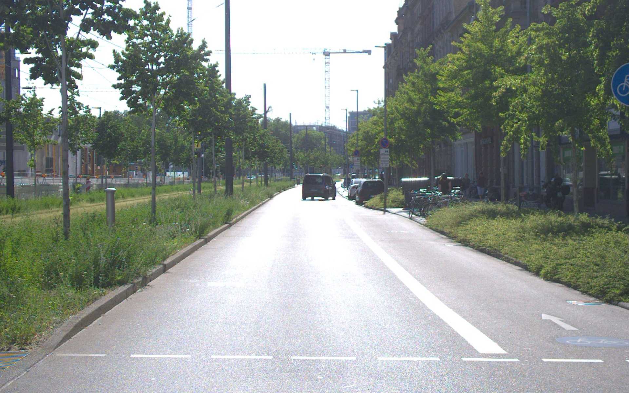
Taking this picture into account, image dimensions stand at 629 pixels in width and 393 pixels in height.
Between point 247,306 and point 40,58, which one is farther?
point 40,58

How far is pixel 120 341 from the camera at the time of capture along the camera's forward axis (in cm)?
1041

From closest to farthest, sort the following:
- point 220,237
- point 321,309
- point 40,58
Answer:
point 321,309
point 40,58
point 220,237

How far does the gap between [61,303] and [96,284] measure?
0.64 metres

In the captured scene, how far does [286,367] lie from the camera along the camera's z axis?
9267 mm

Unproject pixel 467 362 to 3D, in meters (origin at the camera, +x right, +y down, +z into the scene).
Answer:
(1.31, 1.43, 9.49)

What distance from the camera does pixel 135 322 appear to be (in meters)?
11.8

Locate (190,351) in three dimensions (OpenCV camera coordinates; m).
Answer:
(-1.08, 1.40, 9.95)

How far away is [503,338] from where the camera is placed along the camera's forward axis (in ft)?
36.4

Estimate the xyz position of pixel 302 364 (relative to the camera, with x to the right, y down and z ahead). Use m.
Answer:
(-0.09, 1.43, 9.43)

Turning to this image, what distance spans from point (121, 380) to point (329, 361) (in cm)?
189

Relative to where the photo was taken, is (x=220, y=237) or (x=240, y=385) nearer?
(x=240, y=385)

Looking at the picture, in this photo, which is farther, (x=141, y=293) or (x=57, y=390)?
(x=141, y=293)

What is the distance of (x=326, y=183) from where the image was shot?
252 ft

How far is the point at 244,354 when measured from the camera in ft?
32.2

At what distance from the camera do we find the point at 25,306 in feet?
38.9

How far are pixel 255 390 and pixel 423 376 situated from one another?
1.48 metres

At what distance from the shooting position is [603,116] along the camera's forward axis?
83.6ft

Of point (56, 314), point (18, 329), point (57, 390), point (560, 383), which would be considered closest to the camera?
point (57, 390)

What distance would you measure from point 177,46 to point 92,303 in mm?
14081

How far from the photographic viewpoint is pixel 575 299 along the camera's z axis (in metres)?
15.2

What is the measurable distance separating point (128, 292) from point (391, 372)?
5.58 metres

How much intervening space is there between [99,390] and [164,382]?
570 mm
